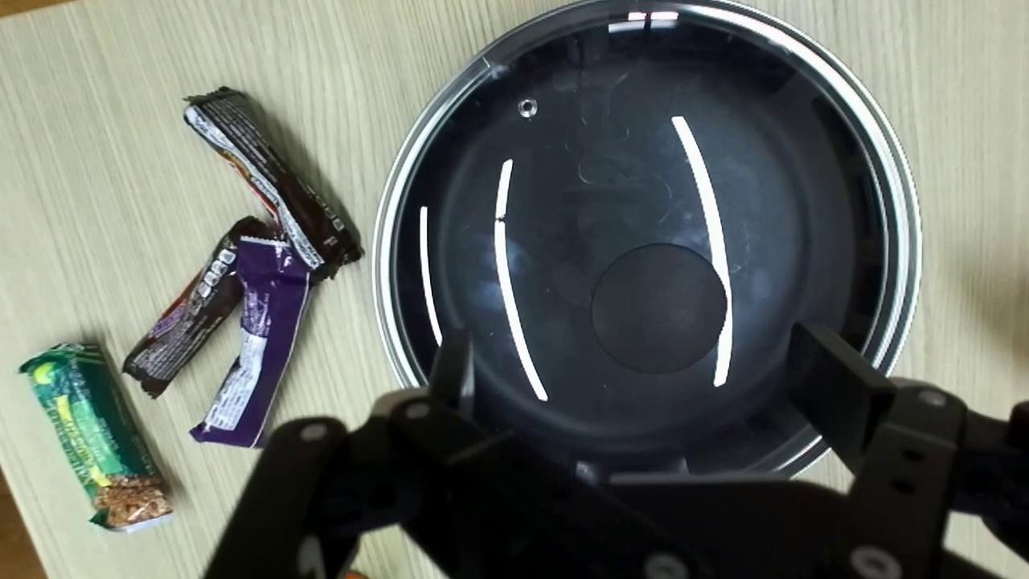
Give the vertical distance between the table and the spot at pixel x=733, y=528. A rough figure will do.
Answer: It's 11 inches up.
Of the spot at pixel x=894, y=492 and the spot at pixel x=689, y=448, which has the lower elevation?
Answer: It's the spot at pixel x=689, y=448.
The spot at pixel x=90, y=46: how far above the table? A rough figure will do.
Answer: It's 0 inches up.
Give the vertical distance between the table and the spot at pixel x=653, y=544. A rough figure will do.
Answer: Its height is 12 inches.
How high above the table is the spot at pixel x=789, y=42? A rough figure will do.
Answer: It's 2 inches up.
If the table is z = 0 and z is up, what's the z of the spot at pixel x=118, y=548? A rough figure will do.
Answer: Its height is 0 inches.
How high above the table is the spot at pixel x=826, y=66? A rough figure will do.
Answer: Its height is 2 inches.
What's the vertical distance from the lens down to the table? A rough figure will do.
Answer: It's 14 inches up.
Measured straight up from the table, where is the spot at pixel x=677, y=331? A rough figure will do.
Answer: Its height is 5 inches.
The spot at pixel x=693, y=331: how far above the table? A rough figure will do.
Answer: It's 5 inches up.
